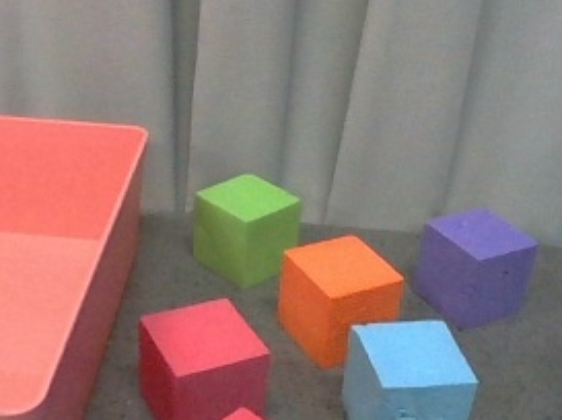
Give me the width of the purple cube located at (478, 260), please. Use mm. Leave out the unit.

79

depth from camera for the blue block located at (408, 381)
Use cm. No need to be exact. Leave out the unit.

46

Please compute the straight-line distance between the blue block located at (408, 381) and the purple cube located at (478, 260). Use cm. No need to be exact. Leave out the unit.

16

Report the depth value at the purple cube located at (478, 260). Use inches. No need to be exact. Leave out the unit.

23

